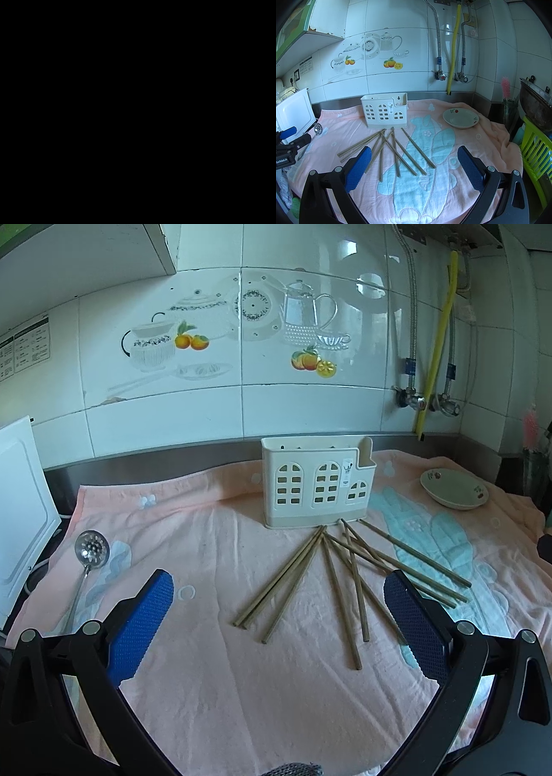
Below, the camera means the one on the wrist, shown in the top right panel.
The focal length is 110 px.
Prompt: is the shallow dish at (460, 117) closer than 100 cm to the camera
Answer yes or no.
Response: yes

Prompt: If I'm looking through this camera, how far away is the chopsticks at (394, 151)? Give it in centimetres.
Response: about 33.1 cm

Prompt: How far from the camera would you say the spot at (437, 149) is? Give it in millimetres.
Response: about 345 mm

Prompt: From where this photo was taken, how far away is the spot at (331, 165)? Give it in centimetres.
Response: about 25.9 cm

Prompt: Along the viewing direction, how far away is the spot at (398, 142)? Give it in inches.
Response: about 14.8 in

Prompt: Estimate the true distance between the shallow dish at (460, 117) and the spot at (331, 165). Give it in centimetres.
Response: about 60.4 cm

